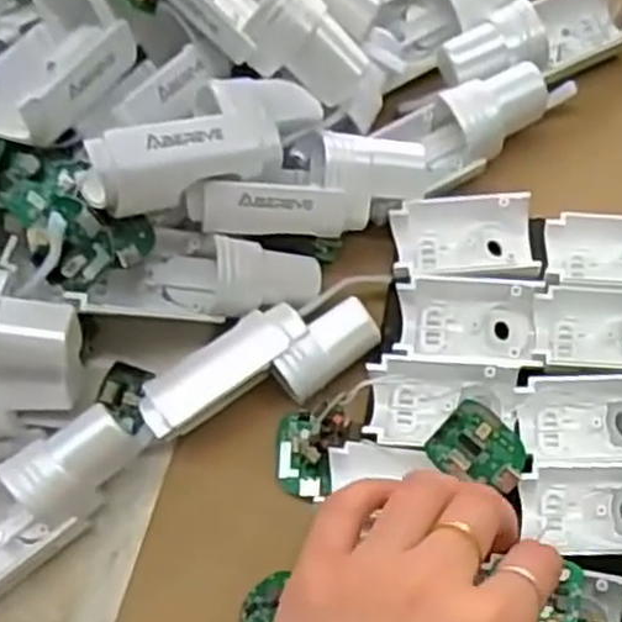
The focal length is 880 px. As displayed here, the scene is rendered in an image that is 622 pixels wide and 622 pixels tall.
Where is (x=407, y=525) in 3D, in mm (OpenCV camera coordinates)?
(28, 62, 248)

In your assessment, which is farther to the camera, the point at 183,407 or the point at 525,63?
the point at 525,63

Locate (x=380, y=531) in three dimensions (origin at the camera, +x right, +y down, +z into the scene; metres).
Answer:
(0.020, 0.064, 0.250)

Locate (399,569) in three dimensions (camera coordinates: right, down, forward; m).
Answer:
(0.024, 0.071, 0.235)

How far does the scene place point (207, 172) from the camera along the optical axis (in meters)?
0.34

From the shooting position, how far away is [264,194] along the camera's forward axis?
347 millimetres

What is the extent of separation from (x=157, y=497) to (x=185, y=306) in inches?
3.03

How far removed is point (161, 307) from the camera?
365 millimetres

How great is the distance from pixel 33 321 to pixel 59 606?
109 mm

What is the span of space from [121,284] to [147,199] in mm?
45

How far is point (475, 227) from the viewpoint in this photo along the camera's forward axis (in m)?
0.37

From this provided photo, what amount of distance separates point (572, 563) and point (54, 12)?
0.28 meters

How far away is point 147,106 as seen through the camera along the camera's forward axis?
0.35 meters

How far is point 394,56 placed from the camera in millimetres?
393

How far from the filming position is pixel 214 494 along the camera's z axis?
1.169ft

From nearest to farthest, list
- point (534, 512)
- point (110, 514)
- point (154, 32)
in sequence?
point (534, 512) < point (110, 514) < point (154, 32)

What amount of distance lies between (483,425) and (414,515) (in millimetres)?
71

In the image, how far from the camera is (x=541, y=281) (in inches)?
13.52

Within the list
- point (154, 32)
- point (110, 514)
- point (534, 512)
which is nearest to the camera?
point (534, 512)

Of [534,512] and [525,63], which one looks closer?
[534,512]

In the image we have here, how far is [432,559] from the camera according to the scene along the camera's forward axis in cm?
23.6

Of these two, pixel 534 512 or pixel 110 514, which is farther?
pixel 110 514

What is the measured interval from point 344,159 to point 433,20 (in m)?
0.11
